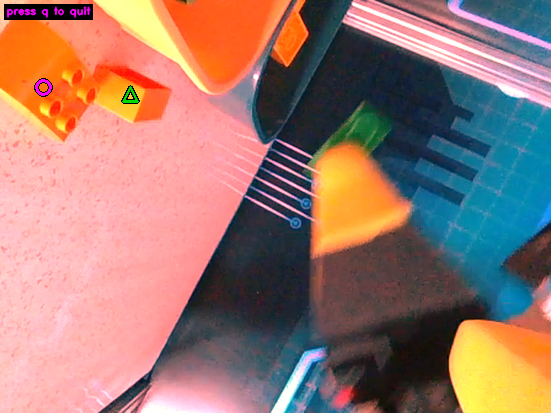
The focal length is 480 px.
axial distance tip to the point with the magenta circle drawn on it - 11.7 cm.
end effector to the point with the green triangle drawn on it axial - 16.7 cm.
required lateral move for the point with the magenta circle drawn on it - Left.
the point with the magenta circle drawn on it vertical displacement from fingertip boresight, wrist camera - Up: 1.4 cm.
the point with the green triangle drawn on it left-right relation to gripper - Left.
